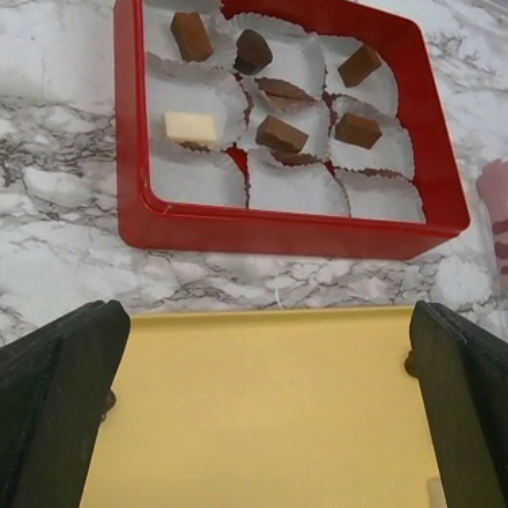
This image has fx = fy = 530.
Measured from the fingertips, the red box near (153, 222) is 0.173 meters away.
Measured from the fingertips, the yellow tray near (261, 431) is 0.205 meters away.
